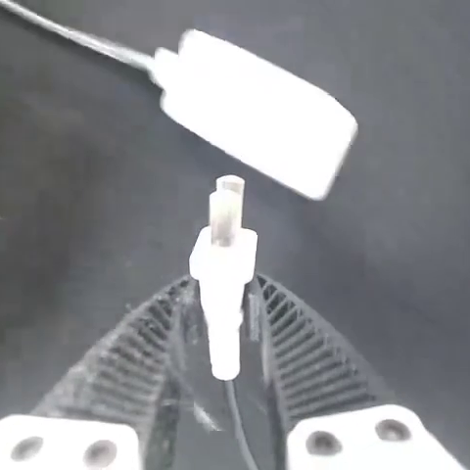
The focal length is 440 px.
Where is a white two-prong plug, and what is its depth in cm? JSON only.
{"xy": [222, 257], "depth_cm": 12.1}
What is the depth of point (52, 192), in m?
0.159
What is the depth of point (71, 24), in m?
0.153
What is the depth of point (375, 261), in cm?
16.6
